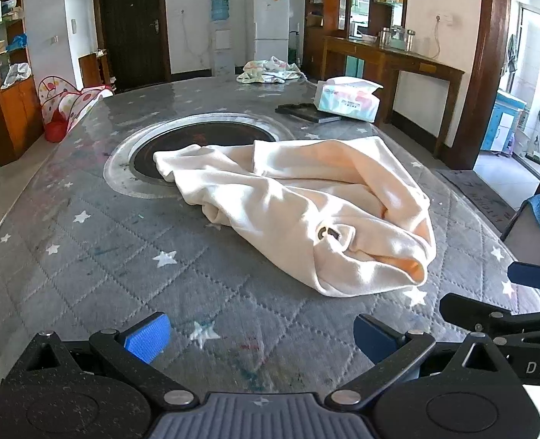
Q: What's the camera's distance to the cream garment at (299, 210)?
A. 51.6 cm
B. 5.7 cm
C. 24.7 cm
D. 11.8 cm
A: C.
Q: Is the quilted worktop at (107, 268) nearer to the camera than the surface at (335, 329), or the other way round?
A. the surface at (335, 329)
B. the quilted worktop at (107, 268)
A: A.
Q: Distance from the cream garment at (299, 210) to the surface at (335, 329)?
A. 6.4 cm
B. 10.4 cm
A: B.
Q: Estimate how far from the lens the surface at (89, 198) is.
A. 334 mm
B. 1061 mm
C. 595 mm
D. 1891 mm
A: A.
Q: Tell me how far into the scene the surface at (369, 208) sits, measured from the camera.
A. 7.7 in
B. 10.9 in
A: B.
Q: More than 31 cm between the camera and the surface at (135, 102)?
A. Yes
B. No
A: A.
